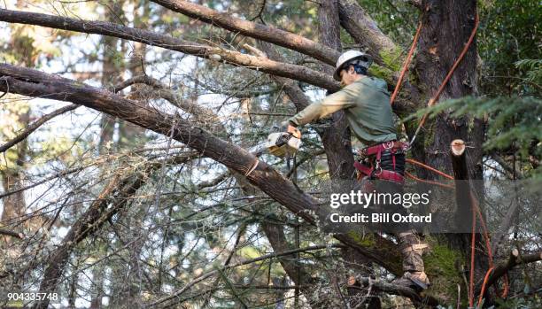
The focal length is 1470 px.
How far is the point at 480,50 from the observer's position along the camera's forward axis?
16.4 metres

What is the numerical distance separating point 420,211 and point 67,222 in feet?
13.9

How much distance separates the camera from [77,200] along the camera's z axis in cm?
1334

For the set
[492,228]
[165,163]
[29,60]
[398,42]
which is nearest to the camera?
[165,163]

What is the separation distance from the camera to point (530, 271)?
42.4ft

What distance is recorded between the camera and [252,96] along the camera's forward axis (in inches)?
635

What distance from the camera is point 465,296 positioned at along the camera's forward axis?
445 inches

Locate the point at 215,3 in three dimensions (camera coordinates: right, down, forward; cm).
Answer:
(-100, -273, 2673)

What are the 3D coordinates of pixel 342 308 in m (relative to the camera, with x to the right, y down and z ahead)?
(0.53, 1.14, 10.86)

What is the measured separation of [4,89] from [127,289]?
6.47ft

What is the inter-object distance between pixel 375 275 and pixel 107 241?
3845 millimetres

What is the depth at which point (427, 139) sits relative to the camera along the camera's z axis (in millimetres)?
12242

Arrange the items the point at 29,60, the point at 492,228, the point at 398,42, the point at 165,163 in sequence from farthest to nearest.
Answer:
1. the point at 29,60
2. the point at 398,42
3. the point at 492,228
4. the point at 165,163

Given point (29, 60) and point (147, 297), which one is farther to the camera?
point (29, 60)

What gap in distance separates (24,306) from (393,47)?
4301 millimetres

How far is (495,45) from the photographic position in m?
16.1

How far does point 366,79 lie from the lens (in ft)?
37.7

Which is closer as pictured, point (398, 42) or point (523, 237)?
point (523, 237)

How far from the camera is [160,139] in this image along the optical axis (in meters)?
12.7

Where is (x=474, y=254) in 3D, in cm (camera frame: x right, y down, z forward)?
(158, 78, 1148)

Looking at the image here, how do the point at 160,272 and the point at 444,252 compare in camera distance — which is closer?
the point at 444,252

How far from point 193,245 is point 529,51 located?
4.16 meters

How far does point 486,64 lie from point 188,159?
14.2 feet
